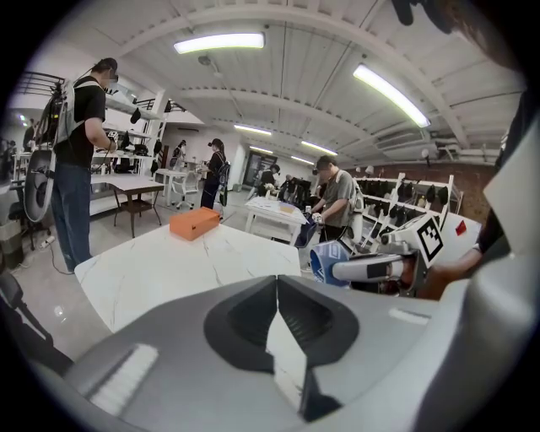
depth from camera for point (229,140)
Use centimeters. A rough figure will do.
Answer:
448 centimeters
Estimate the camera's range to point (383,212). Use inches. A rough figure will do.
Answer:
80 inches
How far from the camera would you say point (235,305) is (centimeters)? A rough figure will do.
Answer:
6 centimeters
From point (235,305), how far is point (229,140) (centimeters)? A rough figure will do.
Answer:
557 centimeters
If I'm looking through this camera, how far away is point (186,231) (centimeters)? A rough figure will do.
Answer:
50 centimeters
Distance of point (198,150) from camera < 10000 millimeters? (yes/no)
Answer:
yes
